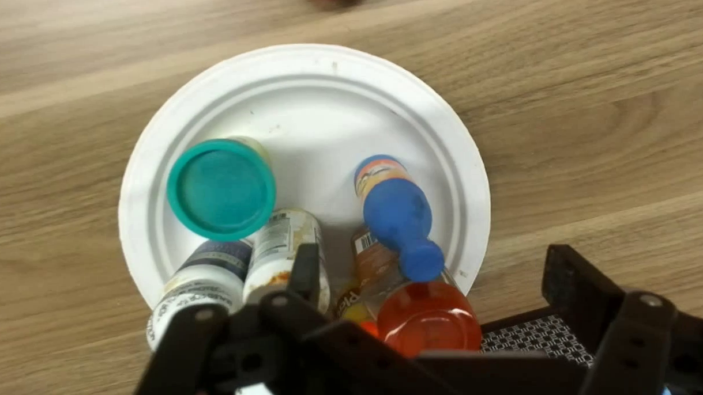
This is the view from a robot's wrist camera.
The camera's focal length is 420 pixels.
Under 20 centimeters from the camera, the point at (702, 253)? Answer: no
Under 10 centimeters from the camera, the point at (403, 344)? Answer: no
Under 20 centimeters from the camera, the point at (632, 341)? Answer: yes
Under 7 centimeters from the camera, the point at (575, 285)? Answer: no
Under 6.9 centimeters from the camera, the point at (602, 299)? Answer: no
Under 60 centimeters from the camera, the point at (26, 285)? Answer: yes
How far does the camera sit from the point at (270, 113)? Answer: Relative to the camera, the point at (270, 113) sits at a depth of 24.7 centimeters.
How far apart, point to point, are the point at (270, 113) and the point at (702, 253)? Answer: A straight line from the point at (270, 113) to the point at (702, 253) would be 32.2 centimeters long.
